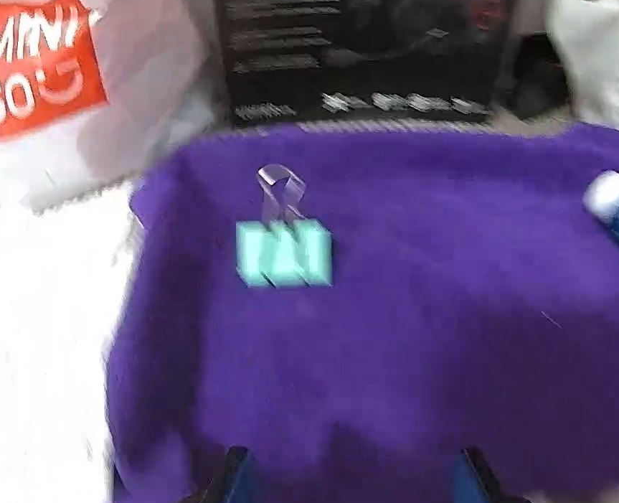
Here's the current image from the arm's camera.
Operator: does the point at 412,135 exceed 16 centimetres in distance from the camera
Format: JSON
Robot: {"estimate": true}
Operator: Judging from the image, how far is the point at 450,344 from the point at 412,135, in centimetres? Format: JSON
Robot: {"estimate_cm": 12.9}
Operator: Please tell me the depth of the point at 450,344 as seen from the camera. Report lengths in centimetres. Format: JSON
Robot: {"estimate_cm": 18.9}
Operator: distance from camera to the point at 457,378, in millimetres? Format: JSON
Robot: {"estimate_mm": 177}
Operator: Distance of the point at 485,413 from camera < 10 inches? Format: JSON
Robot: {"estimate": true}
